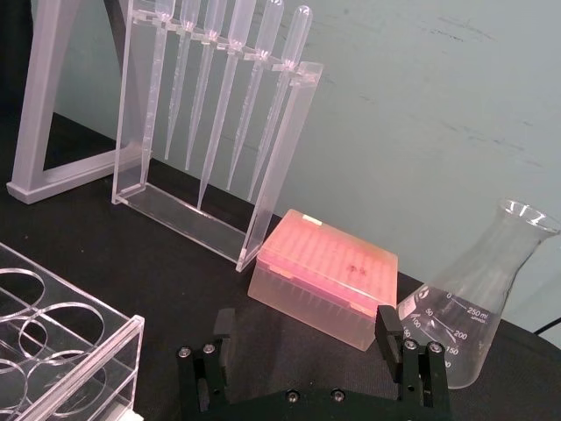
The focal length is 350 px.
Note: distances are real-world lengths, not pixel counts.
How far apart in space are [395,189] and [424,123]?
131 millimetres

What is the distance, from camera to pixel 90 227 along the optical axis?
31.4 cm

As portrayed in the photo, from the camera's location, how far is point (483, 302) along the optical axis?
0.249 m

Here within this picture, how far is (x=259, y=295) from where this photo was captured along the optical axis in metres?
0.297

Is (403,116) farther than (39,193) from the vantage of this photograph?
Yes

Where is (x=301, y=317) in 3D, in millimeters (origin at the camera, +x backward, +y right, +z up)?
(-294, 18, -90)

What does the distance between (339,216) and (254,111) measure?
0.274 m

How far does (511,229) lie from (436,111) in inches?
16.24

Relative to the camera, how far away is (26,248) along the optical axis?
0.892ft

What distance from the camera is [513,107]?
0.553 m

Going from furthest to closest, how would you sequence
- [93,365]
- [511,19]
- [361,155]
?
[361,155] > [511,19] > [93,365]

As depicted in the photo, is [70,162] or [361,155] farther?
[361,155]

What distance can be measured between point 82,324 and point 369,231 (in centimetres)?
58.2

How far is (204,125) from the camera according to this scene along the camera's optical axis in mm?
728

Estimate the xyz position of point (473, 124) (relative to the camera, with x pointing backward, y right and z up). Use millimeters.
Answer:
(-579, 328, 146)

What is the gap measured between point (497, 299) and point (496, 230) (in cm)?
5.1

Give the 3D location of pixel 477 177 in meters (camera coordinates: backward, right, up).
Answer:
(-0.611, 0.352, 0.060)

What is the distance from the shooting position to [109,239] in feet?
1.010

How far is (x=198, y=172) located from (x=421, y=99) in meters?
0.476

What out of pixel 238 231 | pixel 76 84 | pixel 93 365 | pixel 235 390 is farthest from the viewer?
pixel 76 84

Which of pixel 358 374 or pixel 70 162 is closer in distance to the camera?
pixel 358 374

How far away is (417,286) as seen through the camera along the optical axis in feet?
1.288

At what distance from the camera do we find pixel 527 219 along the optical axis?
22.9 centimetres
